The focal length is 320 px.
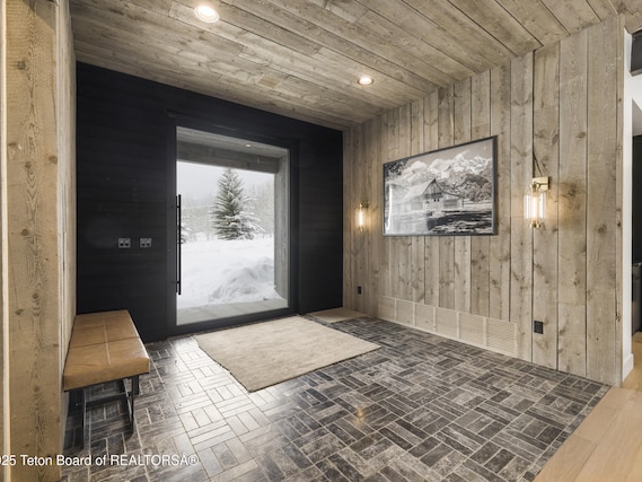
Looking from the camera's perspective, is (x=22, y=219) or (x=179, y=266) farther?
(x=179, y=266)

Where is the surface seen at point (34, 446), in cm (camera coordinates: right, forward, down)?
(-154, 183, 111)

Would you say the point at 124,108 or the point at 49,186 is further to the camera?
the point at 124,108

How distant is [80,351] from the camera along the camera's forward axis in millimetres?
2367

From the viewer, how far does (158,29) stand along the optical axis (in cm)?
301

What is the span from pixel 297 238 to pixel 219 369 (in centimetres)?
258

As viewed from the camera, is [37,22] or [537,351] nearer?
[37,22]

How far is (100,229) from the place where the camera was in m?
3.75

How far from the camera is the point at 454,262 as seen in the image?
3992 millimetres

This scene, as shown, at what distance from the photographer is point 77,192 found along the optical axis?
3.63 meters

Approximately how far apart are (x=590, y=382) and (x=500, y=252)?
1.41 m

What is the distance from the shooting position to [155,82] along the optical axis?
4.08m

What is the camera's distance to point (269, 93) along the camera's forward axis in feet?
14.1

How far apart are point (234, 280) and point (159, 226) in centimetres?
132

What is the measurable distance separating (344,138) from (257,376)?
168 inches

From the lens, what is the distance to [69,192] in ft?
9.49

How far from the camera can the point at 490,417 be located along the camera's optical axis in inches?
89.8

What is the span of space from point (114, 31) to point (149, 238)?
2143 millimetres

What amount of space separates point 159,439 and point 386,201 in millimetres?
3936

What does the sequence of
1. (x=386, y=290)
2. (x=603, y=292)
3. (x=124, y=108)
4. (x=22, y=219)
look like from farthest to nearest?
(x=386, y=290)
(x=124, y=108)
(x=603, y=292)
(x=22, y=219)

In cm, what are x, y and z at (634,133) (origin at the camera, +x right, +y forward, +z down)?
(414, 408, -141)

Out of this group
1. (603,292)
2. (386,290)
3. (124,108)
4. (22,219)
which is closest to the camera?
(22,219)

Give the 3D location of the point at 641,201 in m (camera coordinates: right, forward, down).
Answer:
(4.22, 4.07, -0.52)
